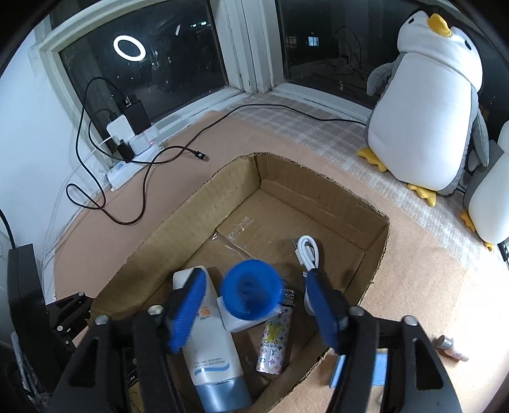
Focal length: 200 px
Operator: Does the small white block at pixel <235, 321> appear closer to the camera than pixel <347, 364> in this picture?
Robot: no
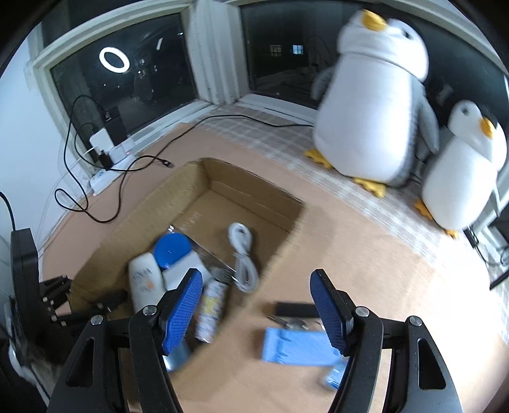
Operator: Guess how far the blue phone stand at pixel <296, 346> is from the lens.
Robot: I'd say 15.9 centimetres.
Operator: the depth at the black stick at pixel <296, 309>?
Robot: 17.6 centimetres or so.
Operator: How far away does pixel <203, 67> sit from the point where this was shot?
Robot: Estimated at 40.8 centimetres.
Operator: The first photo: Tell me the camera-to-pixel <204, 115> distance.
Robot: Roughly 41.0 centimetres.
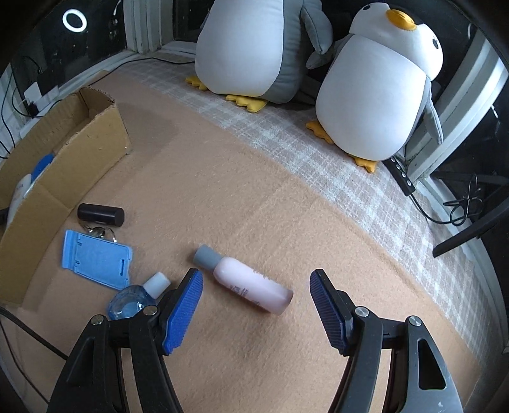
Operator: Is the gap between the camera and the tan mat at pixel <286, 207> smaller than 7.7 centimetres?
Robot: no
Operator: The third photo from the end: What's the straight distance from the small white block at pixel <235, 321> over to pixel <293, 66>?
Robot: I'd say 55.0 centimetres.
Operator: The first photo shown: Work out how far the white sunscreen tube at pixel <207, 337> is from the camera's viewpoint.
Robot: Somewhere near 13.8 centimetres.
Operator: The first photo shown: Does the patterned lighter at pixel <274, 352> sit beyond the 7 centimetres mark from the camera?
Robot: yes
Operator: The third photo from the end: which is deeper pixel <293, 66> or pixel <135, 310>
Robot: It's pixel <293, 66>.
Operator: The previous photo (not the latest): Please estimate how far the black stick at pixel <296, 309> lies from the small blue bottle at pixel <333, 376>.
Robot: Roughly 8.5 centimetres.
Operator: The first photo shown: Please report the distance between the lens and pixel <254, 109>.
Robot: The camera is 40.3 centimetres from pixel <254, 109>.
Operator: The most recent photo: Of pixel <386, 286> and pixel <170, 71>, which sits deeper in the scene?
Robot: I'd go with pixel <170, 71>.
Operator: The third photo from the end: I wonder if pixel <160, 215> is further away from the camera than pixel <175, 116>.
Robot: no
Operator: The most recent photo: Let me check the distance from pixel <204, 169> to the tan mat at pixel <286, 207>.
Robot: Around 8.5 centimetres.
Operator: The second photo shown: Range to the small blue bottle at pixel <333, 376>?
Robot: 13.4 centimetres, roughly.
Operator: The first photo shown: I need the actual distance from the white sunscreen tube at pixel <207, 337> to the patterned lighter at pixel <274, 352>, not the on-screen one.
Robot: approx 5.8 centimetres
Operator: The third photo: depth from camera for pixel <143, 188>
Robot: Roughly 16.1 centimetres.
